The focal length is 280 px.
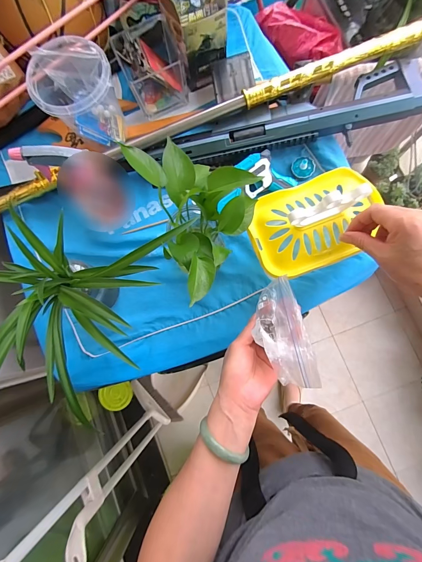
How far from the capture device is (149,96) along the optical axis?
0.542m

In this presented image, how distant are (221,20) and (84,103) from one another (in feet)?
0.842

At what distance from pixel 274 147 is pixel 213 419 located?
1.429 feet

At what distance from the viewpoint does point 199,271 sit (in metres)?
0.312

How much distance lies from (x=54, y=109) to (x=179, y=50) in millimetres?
231

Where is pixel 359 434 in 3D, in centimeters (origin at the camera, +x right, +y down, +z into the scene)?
(63.4, 65.4, 121.2)

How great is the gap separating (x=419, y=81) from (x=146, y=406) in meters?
1.129

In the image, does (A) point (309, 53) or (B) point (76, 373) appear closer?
(B) point (76, 373)

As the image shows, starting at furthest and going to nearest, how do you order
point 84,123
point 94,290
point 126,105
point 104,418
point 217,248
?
1. point 104,418
2. point 126,105
3. point 84,123
4. point 94,290
5. point 217,248

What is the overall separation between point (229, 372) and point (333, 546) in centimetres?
17.7

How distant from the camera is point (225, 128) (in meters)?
0.494

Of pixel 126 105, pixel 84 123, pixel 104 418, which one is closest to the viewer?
pixel 84 123

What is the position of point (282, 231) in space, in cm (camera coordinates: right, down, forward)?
(9.8, -6.8, 38.8)

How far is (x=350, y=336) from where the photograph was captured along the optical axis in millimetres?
1267

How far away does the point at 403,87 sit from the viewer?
0.467 m

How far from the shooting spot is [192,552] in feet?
0.972

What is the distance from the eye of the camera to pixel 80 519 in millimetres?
517

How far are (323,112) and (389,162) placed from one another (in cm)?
85.6

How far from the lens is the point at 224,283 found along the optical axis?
1.636ft

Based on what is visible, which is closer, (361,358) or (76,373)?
(76,373)

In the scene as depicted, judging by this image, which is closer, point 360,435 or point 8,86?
point 8,86

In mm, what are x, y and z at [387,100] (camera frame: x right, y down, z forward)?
(285, -291, 459)

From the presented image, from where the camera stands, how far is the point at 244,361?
0.360m
